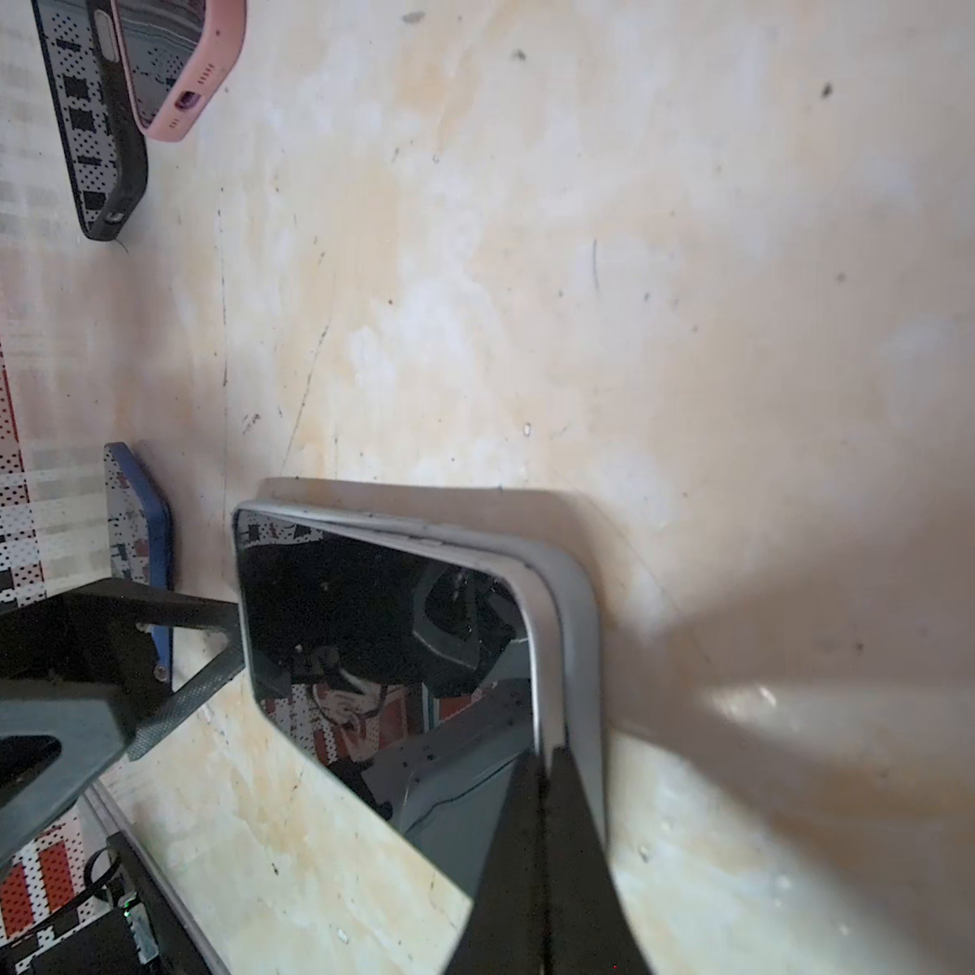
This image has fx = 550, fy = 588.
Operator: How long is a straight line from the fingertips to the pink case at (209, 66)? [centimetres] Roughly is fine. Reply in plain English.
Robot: The pink case at (209, 66) is 20 cm away.
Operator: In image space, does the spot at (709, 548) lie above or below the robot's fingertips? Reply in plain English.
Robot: In the image, the spot at (709, 548) is above the robot's fingertips.
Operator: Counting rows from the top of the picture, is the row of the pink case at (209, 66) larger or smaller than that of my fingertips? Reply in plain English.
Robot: The row number is smaller for the pink case at (209, 66).
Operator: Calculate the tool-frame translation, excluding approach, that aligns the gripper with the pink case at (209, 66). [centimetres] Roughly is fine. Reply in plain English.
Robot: The gripper should go 10 cm left and 12 cm up.
